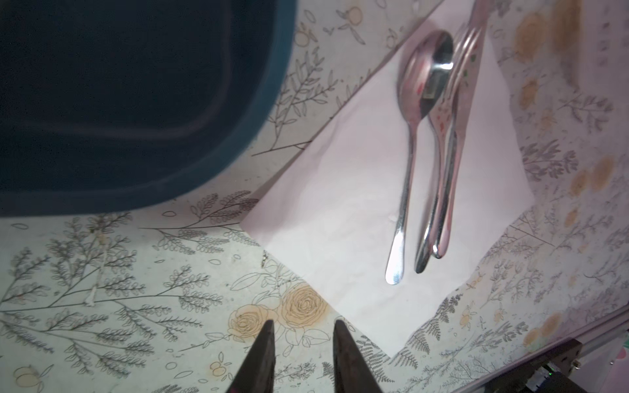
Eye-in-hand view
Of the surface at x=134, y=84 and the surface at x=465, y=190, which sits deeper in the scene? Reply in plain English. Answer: It would be the surface at x=465, y=190.
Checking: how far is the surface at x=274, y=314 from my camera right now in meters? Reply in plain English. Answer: 0.159 m, roughly.
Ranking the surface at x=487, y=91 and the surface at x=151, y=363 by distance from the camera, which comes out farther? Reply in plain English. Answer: It would be the surface at x=487, y=91.
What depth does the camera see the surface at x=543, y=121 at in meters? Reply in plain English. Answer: It's 0.193 m away.
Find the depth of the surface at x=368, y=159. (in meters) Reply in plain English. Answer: Its depth is about 0.146 m.
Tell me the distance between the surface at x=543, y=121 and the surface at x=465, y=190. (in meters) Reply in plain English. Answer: I get 0.095 m.
